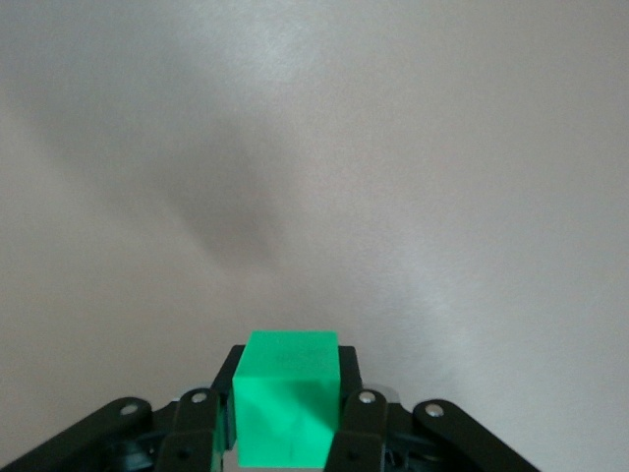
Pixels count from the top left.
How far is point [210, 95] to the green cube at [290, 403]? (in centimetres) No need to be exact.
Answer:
Best guess: 17 cm.
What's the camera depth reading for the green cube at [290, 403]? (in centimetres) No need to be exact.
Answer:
About 13 cm.
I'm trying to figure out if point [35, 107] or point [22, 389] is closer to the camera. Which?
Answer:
Point [35, 107], it seems.
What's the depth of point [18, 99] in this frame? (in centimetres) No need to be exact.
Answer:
Maybe 22 cm.
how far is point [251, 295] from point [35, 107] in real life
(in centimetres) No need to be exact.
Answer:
17 cm
